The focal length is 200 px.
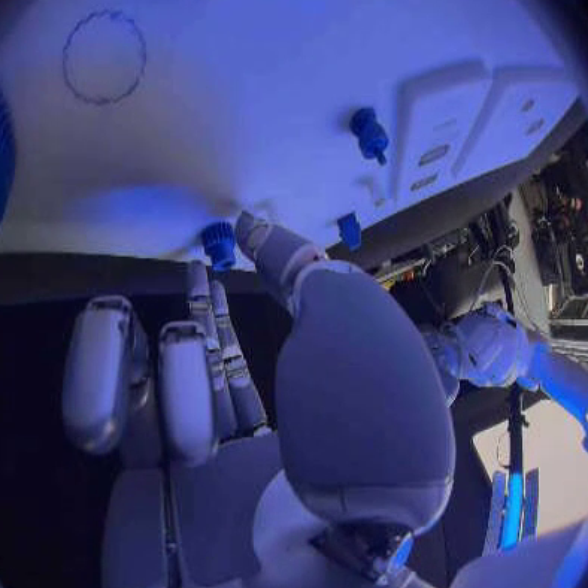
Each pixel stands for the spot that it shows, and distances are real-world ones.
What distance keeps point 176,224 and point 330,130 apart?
9.1 centimetres

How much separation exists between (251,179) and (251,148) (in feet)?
0.06

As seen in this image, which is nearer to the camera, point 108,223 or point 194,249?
point 108,223

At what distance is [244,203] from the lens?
0.11 meters

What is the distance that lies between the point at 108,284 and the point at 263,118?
0.519 feet

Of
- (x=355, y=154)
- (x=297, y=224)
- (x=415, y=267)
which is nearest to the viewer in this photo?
(x=355, y=154)

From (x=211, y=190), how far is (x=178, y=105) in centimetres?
4.4

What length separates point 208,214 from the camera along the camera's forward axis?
0.11 metres

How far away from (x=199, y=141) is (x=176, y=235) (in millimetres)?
61

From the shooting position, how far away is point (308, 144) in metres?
0.09

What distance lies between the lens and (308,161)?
102mm

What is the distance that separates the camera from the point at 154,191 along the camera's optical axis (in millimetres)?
73

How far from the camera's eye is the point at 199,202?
9.5 cm

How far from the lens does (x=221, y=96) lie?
5.3 cm

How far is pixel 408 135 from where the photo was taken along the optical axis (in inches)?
3.53

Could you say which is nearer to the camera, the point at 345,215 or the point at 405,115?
the point at 405,115

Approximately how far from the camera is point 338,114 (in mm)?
77

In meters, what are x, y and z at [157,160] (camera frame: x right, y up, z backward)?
(-0.051, 0.043, -0.061)

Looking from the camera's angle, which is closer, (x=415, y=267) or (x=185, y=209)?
(x=185, y=209)

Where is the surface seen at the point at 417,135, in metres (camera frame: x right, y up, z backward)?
(0.070, 0.072, -0.090)

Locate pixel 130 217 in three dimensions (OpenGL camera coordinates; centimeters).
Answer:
(-7.9, 3.3, -7.6)

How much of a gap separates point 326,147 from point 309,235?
10.2 cm

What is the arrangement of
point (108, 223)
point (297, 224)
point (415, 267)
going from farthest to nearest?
point (415, 267) > point (297, 224) > point (108, 223)
